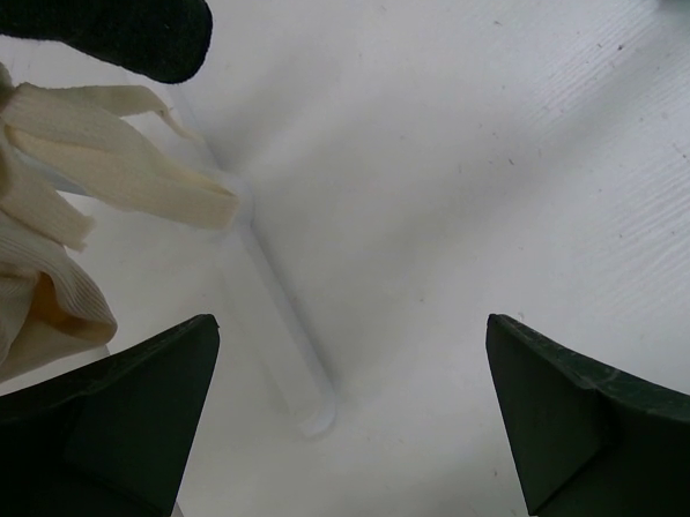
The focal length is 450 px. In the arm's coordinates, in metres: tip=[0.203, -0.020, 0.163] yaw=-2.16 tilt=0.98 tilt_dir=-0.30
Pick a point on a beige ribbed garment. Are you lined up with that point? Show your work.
Beige ribbed garment: at (51, 312)
Spot straight below the gripper: (450, 305)
Gap right in the image ≈ -0.059 m
Gap up in the image ≈ 0.007 m
Image right, in the arm's axes = (cos(yaw), sin(yaw)) = (cos(-2.16), sin(-2.16)) = (-0.556, -0.831)
Image up, in the arm's axes = (-sin(yaw), cos(yaw)) = (0.831, -0.556)
Move = gap right × image right + gap up × image up = -0.059 × (-0.556, -0.831) + 0.007 × (0.831, -0.556) = (0.039, 0.045) m
Goal = tip + move = (0.203, -0.020) + (0.039, 0.045) = (0.242, 0.025) m
Length of the move = √(0.039² + 0.045²) = 0.060 m
Lined up (within 0.02 m)? 0.060 ≥ 0.02, so no
